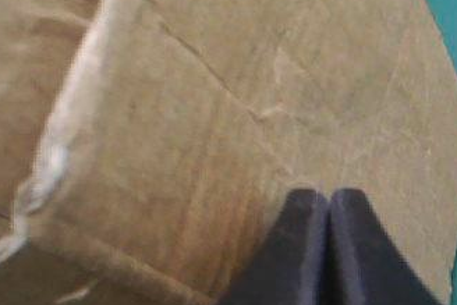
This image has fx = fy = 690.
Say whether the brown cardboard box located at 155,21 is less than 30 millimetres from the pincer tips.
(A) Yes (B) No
(B) No
